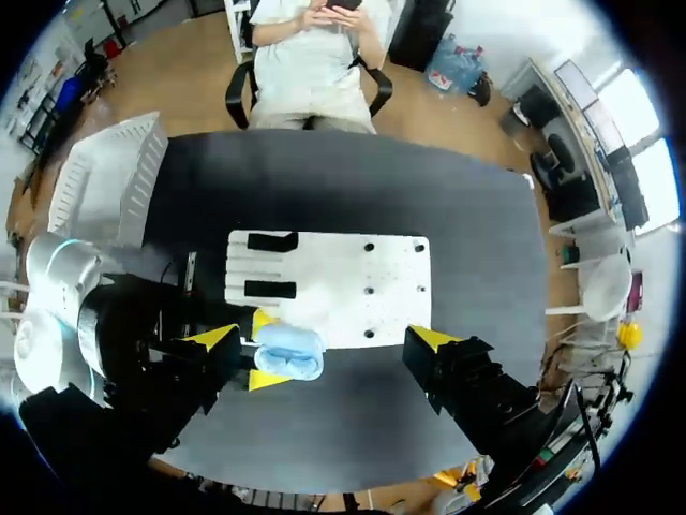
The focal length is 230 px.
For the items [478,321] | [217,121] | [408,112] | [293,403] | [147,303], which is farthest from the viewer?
[408,112]

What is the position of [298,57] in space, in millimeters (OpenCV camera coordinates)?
(-111, -664, 565)

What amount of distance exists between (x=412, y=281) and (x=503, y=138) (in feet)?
6.867

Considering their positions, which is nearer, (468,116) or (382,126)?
(382,126)

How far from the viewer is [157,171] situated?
0.308 m

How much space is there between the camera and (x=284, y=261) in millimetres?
304

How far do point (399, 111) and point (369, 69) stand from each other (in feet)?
2.473

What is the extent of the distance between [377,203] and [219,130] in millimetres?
1334

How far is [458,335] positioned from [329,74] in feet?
2.789

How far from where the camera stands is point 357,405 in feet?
0.921

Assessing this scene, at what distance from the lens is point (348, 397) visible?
0.282 meters

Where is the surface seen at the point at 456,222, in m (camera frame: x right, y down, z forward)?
(0.218, -0.048, 0.351)

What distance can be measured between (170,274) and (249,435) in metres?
0.285

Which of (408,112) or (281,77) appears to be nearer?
(281,77)

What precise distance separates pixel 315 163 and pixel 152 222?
0.980ft

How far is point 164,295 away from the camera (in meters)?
0.140

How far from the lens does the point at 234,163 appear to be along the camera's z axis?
33.1cm

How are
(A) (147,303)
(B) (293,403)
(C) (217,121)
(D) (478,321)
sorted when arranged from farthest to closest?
(C) (217,121) > (D) (478,321) > (B) (293,403) > (A) (147,303)

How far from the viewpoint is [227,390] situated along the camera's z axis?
0.266 metres

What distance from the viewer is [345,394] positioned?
0.283 metres

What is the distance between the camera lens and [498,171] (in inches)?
15.45

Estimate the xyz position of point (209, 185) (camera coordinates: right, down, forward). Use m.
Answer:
(-0.196, -0.106, 0.321)

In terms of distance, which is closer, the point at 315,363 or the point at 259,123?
the point at 315,363
